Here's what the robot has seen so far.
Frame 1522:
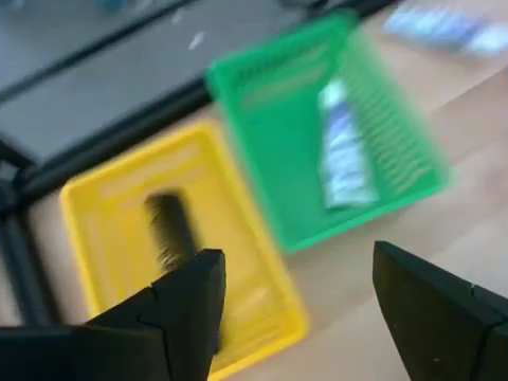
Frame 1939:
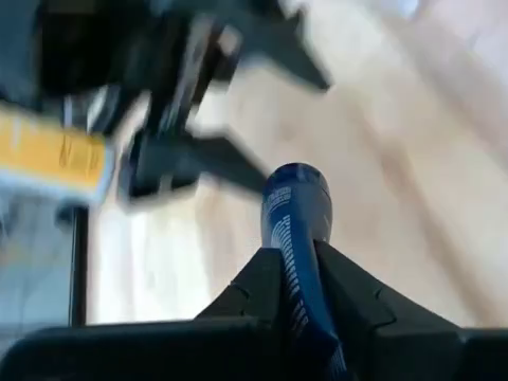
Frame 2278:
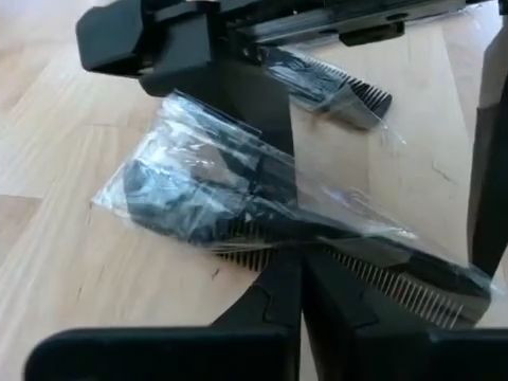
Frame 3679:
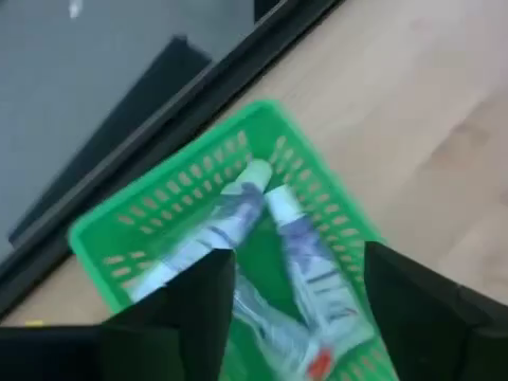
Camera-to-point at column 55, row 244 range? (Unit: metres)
about 0.182 m
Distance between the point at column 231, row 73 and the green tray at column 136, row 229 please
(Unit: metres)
about 0.104 m
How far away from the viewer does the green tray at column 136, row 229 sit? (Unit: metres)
about 0.173 m
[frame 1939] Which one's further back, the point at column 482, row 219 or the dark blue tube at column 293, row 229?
the point at column 482, row 219
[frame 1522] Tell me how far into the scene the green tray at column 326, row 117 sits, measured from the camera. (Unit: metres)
about 0.271 m
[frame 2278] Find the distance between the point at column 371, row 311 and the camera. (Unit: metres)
about 0.062 m
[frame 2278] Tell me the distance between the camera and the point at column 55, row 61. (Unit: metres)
about 0.206 m
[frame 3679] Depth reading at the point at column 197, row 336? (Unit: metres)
about 0.068 m
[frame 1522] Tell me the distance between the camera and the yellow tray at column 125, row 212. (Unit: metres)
about 0.274 m
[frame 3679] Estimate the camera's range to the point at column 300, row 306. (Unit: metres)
about 0.174 m
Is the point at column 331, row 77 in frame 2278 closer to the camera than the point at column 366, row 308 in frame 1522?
yes
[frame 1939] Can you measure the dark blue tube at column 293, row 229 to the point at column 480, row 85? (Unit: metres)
about 0.141 m
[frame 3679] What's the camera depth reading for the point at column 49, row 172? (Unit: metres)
about 0.207 m
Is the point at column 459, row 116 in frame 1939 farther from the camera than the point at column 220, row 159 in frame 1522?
no
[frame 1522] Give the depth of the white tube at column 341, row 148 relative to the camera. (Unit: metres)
about 0.259 m
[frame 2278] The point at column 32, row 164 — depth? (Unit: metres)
about 0.159 m
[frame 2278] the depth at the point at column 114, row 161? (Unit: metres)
about 0.157 m
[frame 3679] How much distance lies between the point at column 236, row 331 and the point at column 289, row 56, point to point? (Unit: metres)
about 0.169 m
